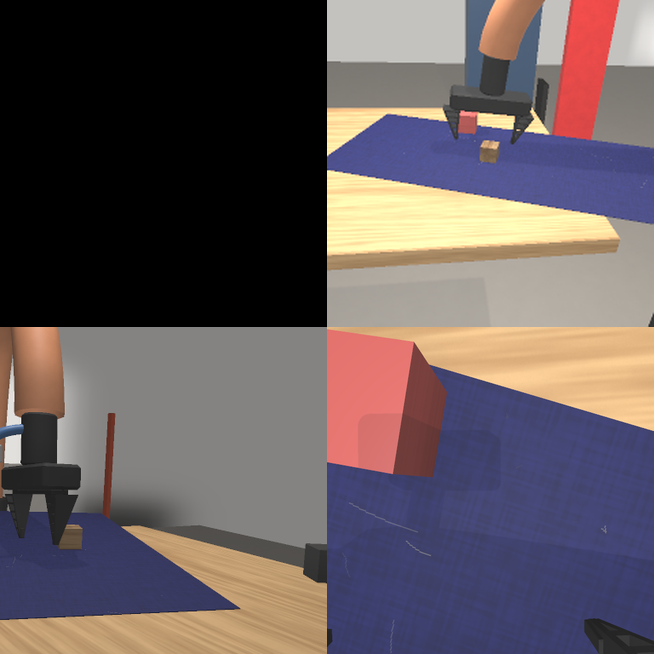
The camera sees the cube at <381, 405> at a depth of 8 centimetres.
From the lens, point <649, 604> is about 11 centimetres away.
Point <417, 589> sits 12 centimetres from the camera.
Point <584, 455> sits 11 centimetres from the camera.
